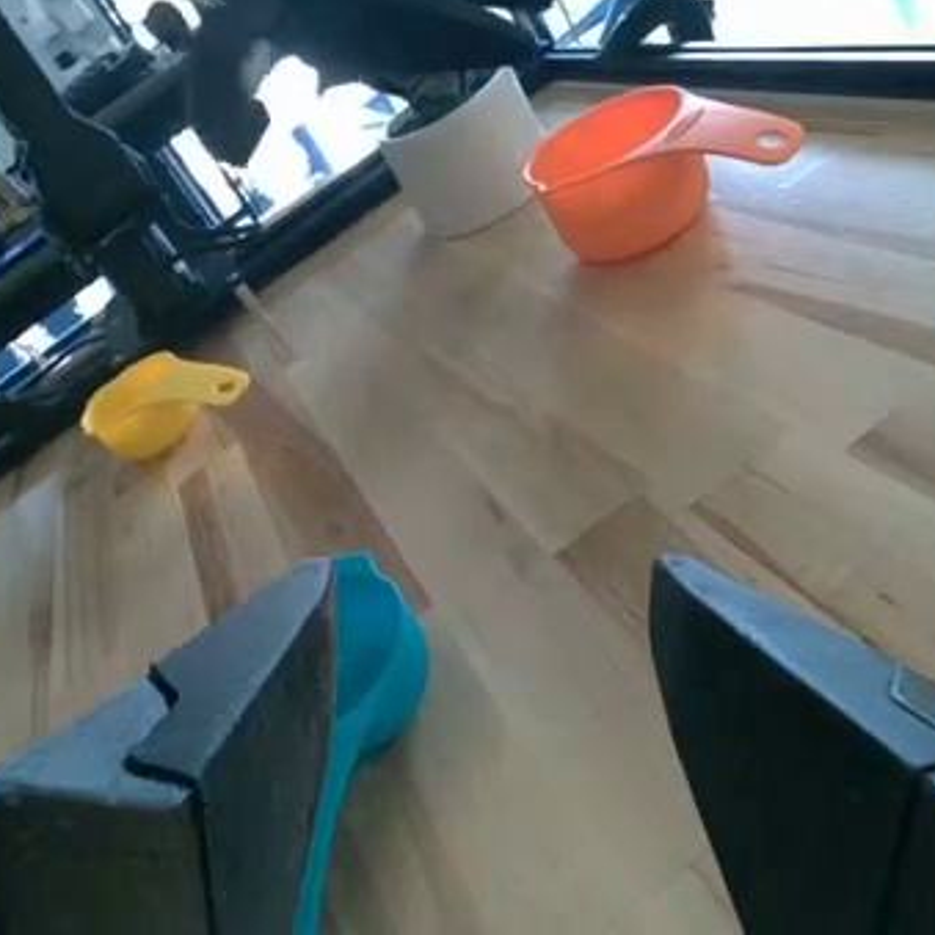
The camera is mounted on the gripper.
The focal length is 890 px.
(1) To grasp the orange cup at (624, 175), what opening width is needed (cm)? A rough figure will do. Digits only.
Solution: 10
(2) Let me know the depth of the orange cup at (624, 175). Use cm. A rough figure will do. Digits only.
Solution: 41
